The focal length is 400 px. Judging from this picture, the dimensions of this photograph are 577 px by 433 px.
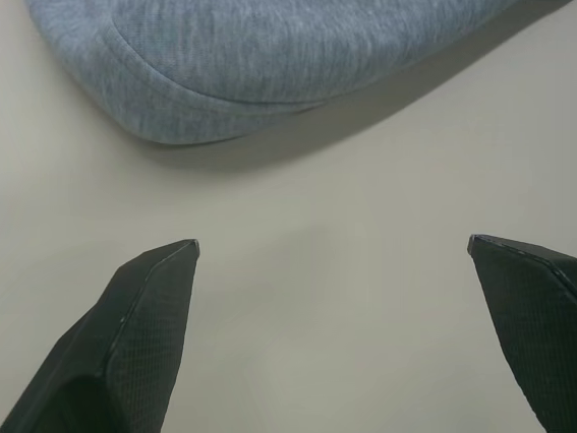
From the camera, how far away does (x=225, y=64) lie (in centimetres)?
13.7

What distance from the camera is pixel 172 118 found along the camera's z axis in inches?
5.83

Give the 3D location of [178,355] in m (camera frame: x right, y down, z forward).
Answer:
(-0.023, 0.029, 0.083)

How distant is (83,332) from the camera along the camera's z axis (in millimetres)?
61

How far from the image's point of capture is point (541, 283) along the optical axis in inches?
2.85

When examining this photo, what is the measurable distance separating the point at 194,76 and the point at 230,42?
17 mm

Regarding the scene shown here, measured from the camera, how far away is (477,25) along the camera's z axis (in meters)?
0.17

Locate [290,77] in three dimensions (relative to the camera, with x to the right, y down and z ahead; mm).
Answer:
(1, -50, 145)

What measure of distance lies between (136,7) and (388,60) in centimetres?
9.2

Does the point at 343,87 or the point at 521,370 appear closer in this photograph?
the point at 521,370

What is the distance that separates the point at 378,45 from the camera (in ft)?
0.48

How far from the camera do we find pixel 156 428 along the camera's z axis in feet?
0.23

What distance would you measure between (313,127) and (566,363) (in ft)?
0.43

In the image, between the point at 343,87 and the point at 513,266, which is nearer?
the point at 513,266

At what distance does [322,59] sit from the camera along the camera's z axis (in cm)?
14.5

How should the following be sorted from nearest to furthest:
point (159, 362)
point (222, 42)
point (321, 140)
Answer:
1. point (159, 362)
2. point (222, 42)
3. point (321, 140)

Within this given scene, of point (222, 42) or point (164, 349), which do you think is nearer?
point (164, 349)

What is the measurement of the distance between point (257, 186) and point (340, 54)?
59 millimetres

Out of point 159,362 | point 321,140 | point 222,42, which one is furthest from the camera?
point 321,140

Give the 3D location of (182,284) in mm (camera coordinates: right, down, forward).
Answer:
(-24, 15, 89)

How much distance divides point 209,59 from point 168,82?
1.6 cm

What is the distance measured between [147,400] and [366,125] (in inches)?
5.57

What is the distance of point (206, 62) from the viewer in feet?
0.45
